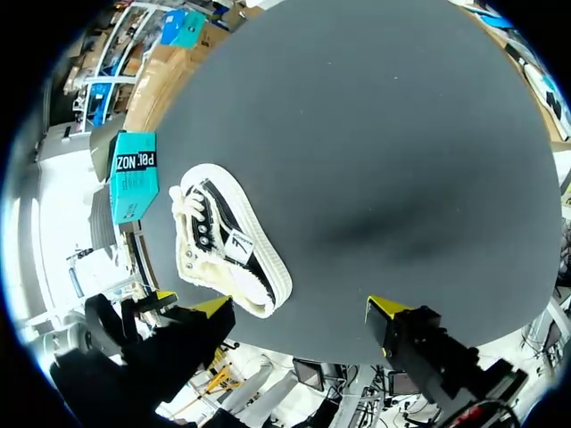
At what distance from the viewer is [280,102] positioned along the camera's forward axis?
21.3 centimetres

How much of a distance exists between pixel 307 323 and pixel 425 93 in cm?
34.2

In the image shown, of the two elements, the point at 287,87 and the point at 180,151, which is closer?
the point at 287,87

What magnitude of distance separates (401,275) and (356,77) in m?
0.23

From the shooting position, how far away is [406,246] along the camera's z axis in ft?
0.57

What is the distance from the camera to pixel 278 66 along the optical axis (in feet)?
0.66

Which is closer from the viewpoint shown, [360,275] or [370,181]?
[370,181]

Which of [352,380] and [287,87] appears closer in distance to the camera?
[287,87]

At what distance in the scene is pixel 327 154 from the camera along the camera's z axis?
19.9 cm

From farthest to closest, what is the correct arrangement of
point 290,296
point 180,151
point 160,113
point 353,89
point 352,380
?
point 352,380 > point 160,113 > point 180,151 > point 290,296 > point 353,89

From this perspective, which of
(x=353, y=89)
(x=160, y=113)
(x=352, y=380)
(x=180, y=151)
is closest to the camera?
(x=353, y=89)

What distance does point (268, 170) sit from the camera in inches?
9.50

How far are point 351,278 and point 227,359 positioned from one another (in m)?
3.07

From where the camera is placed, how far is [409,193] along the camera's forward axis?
164mm

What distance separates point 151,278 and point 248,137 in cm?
140.3

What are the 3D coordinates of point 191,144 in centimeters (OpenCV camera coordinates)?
(-22.7, -17.9, 32.8)

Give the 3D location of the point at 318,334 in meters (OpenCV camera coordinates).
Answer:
(0.032, 0.165, 0.253)

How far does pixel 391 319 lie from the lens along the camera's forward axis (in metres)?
0.07

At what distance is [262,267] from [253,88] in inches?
10.68

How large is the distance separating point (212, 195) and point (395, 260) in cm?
24.4

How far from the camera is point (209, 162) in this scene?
303 millimetres

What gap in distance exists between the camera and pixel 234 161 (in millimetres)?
270

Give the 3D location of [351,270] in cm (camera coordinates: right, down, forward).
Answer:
(6.3, 5.1, 21.1)
